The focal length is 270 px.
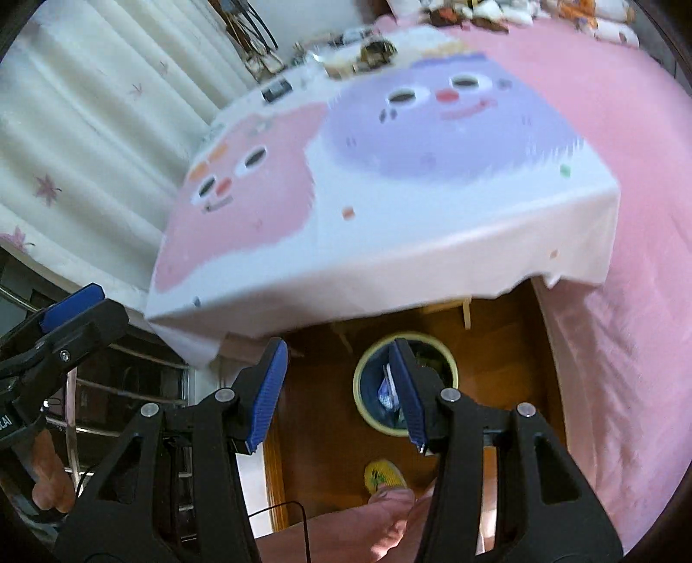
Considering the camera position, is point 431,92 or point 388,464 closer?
point 431,92

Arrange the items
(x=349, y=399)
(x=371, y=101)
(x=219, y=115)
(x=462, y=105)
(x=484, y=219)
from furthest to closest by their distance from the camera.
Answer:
(x=349, y=399)
(x=219, y=115)
(x=371, y=101)
(x=462, y=105)
(x=484, y=219)

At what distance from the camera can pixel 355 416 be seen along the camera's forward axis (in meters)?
0.821

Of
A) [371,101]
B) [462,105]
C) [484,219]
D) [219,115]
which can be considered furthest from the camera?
[219,115]

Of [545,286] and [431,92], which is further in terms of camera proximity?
[545,286]

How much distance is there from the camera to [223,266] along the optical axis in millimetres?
329

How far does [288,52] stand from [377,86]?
4.549ft

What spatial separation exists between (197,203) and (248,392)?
1.564ft

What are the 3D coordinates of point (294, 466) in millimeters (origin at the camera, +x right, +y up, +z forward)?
(-187, -731, 801)

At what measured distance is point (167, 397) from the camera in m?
0.657

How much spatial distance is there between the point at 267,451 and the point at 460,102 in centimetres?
112.6

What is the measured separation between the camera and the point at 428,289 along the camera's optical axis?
0.290 m

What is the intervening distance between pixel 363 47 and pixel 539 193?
1.387 ft

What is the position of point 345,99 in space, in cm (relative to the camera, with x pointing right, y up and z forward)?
(0.3, 29.9, 38.9)

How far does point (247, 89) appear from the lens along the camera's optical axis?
986mm

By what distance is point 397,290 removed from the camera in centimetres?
28.9

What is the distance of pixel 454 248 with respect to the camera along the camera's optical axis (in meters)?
0.228

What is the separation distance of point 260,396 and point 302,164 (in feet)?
1.084

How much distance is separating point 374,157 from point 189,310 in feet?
1.054

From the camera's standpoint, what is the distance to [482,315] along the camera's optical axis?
0.764 meters

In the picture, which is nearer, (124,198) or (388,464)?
(124,198)

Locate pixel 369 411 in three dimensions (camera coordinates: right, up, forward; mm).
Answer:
(67, -361, 626)

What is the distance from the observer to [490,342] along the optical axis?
718mm
